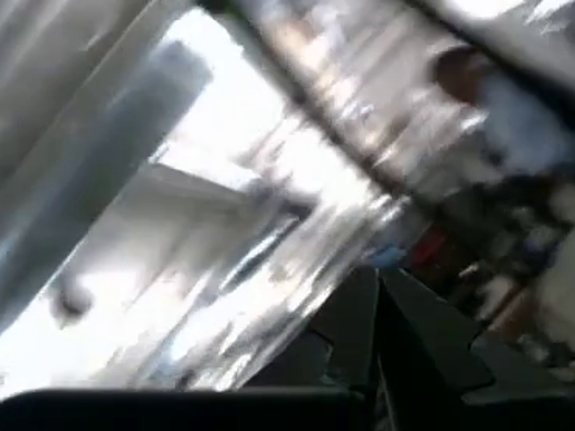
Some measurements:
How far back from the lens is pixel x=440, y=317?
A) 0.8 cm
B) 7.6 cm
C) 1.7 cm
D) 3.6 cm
B)
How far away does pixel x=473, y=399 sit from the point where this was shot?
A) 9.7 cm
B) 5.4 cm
B)
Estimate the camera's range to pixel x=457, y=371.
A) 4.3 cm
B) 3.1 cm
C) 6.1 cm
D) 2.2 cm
C)
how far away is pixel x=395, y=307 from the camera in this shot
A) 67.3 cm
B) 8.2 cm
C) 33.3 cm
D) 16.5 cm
B)
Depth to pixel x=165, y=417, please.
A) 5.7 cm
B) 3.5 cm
B)
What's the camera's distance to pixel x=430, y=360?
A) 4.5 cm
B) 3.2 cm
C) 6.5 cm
C)
